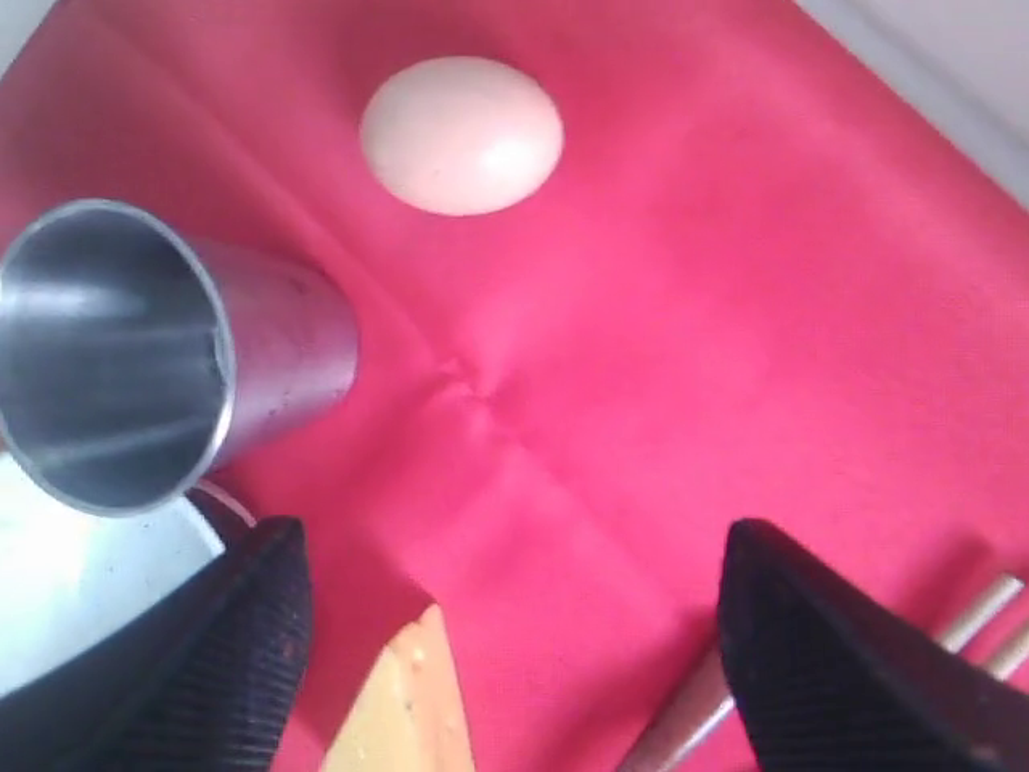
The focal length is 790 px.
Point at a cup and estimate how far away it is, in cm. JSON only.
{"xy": [163, 349], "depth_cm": 26.0}
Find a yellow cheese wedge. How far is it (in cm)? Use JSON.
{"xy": [405, 724], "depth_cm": 22.9}
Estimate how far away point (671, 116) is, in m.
0.220
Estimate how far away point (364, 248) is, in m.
0.257
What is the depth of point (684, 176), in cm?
22.1
